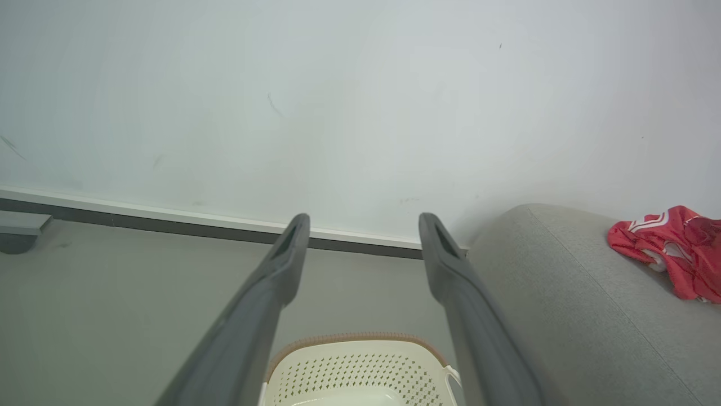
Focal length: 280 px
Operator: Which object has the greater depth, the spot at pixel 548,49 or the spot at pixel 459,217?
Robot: Between the spot at pixel 459,217 and the spot at pixel 548,49, the one that lies farther from the camera is the spot at pixel 459,217.
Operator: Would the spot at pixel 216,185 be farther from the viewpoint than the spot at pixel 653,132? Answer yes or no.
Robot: no
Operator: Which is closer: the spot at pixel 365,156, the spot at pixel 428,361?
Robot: Of the two, the spot at pixel 365,156 and the spot at pixel 428,361, the one nearest the camera is the spot at pixel 428,361.
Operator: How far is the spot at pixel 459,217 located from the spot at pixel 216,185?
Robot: The distance from the spot at pixel 459,217 to the spot at pixel 216,185 is 61.6 centimeters.
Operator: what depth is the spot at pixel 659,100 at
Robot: The spot at pixel 659,100 appears at a camera distance of 64.3 centimeters.
